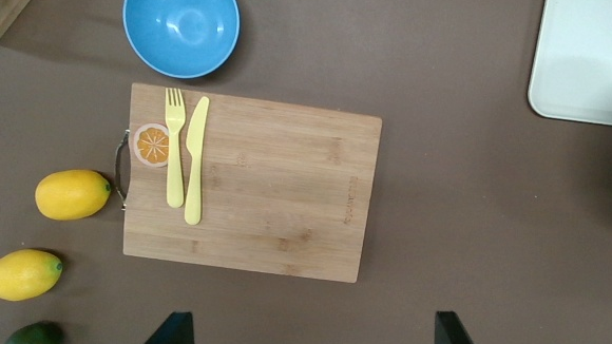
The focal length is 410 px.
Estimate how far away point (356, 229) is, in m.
0.569
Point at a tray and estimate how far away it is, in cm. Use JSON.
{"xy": [604, 69], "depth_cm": 55.3}
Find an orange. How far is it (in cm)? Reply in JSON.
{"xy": [151, 139], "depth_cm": 53.4}
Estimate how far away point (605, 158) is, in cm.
57.7
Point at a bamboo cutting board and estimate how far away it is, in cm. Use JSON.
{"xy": [289, 169], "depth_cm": 55.1}
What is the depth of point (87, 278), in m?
0.579
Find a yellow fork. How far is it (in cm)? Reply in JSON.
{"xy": [174, 109], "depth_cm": 52.7}
